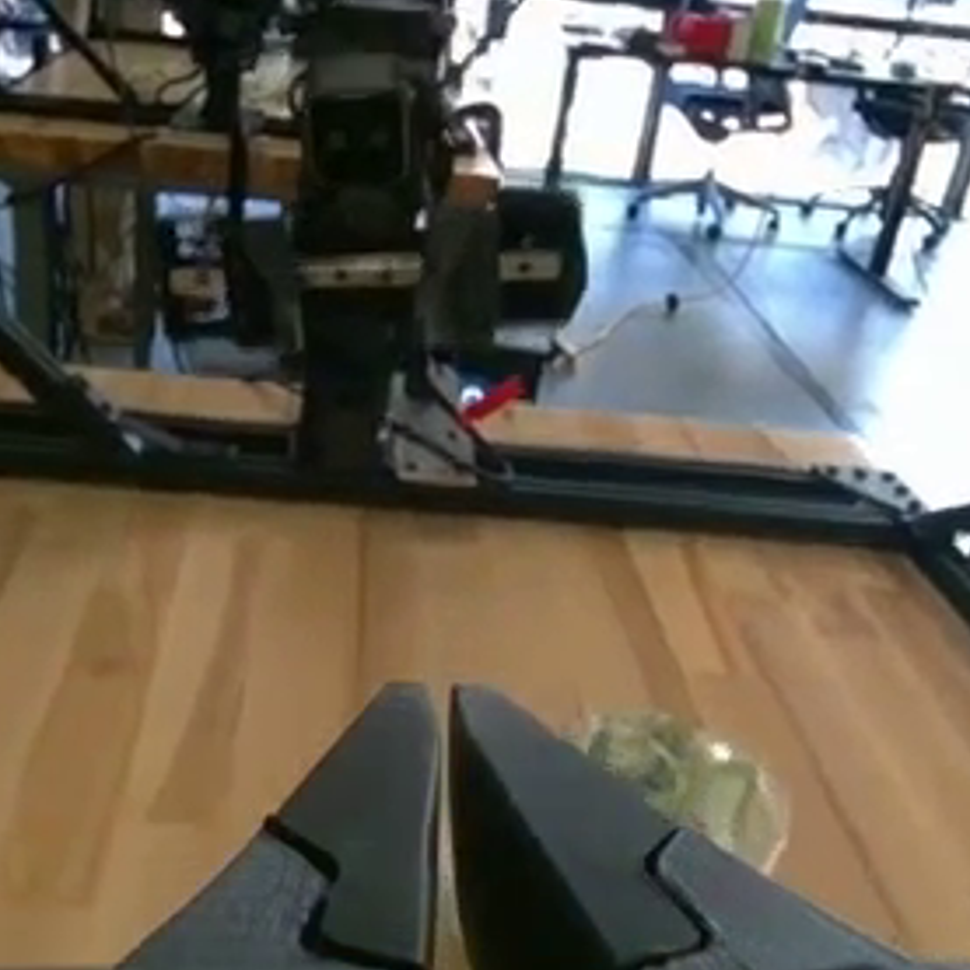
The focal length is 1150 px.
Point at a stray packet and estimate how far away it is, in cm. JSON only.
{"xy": [719, 796], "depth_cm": 42.6}
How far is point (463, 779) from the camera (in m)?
0.092
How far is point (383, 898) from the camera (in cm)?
6.6
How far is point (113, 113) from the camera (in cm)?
165.1
